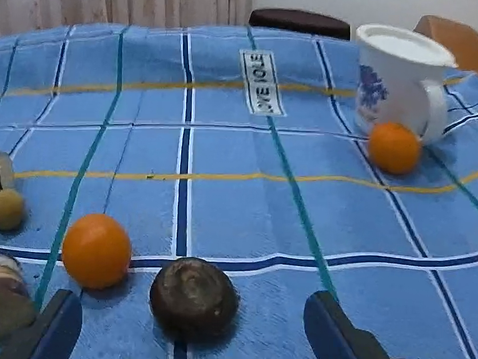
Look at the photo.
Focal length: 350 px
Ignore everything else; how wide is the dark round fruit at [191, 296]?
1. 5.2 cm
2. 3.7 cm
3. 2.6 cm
2

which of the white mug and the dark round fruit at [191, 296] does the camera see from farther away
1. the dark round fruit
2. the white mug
2

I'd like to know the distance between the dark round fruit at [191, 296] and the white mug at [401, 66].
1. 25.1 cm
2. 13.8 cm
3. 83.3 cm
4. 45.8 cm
1

